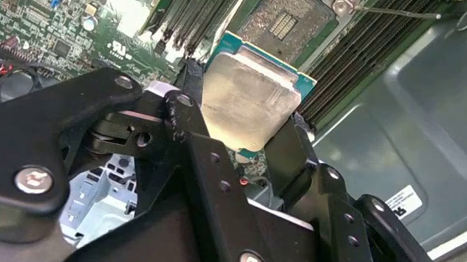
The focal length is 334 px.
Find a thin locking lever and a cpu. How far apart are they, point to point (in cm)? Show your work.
Thin locking lever: at (396, 11), depth ≈ 23.5 cm
Cpu: at (250, 97), depth ≈ 14.2 cm
Difference in the image plane ≈ 13.3 cm
Depth difference = 23.5 − 14.2 = 9.3 cm
Total distance = √(difference in the image plane² + depth difference²) = √(13.3² + 9.3²) = 16.2 cm
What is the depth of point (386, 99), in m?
0.251
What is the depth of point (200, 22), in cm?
24.6
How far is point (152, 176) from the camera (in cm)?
10.5
